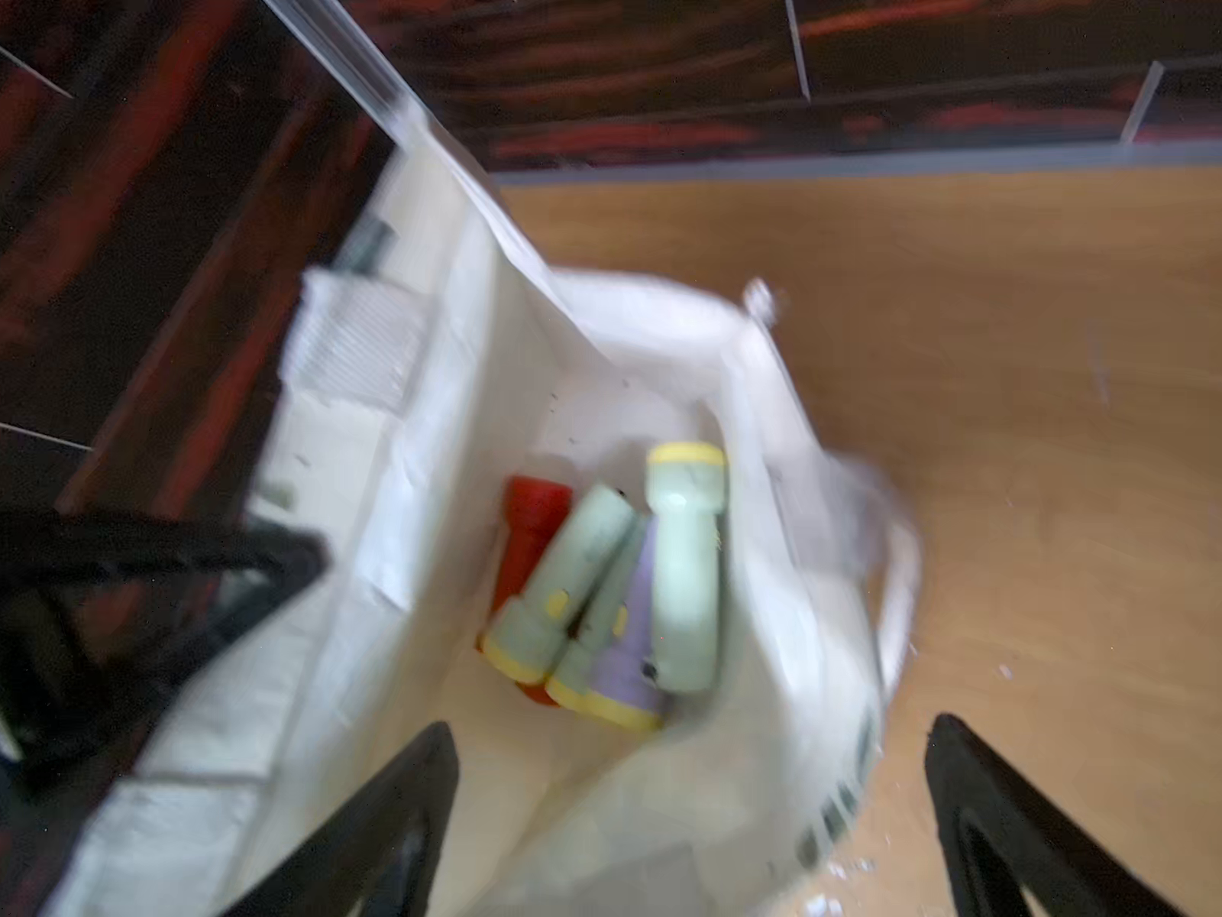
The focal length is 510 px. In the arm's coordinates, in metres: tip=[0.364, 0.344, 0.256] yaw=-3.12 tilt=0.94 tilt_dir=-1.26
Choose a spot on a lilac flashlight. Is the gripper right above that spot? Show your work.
Lilac flashlight: at (627, 668)
Spot straight below the gripper: (836, 719)
Offset right in the picture: about -0.102 m
Offset up in the picture: about 0.024 m
Picture right, in the arm's axes = (cos(yaw), sin(yaw)) = (cos(-3.12), sin(-3.12)) = (-1.000, -0.022)
Picture up, in the arm's axes = (-sin(yaw), cos(yaw)) = (0.022, -1.000)
Move = offset right * picture right + offset up * picture up = -0.102 * (-1.000, -0.022) + 0.024 * (0.022, -1.000) = (0.103, -0.022) m
Target = tip + move = (0.364, 0.344) + (0.103, -0.022) = (0.467, 0.322) m
Distance to move = sqrt(0.103^2 + (-0.022)^2) = 0.105 m
Lined up (within 0.02 m)? 0.105 >= 0.02, so no
